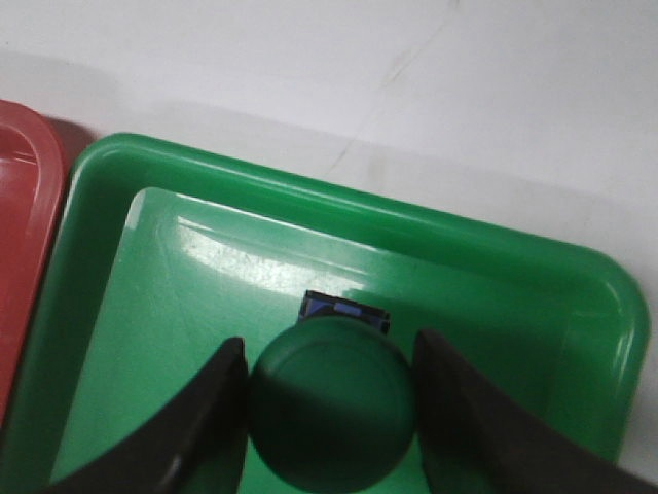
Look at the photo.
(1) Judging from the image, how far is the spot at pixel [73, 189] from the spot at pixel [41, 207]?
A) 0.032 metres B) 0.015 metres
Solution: B
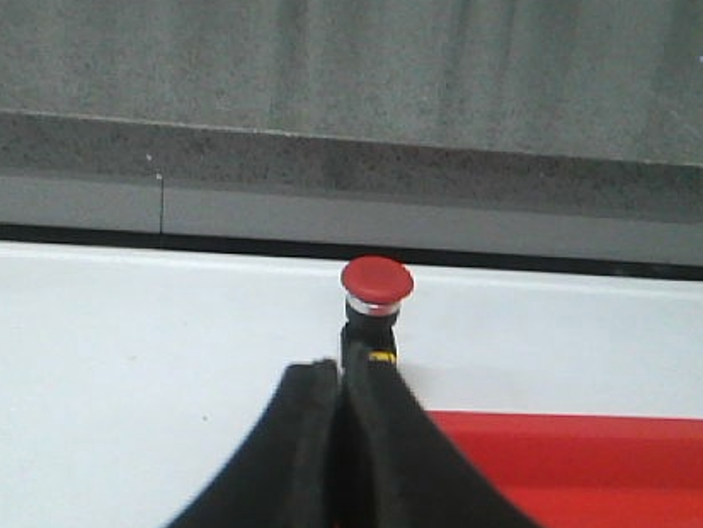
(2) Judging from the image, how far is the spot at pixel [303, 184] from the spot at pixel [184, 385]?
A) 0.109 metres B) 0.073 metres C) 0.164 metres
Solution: C
